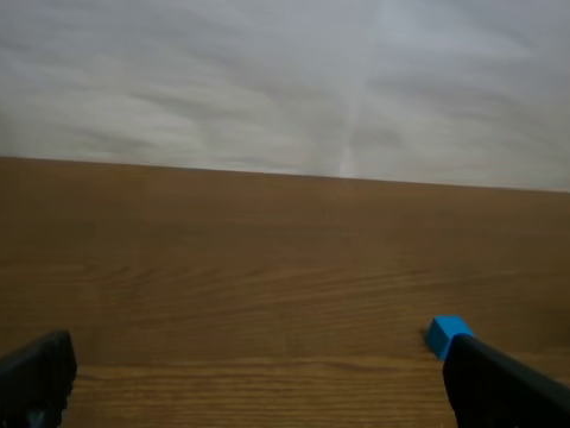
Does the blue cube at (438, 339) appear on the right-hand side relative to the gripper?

yes

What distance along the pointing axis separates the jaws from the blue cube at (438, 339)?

about 19.3 cm

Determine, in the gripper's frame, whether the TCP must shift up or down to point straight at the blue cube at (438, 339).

down

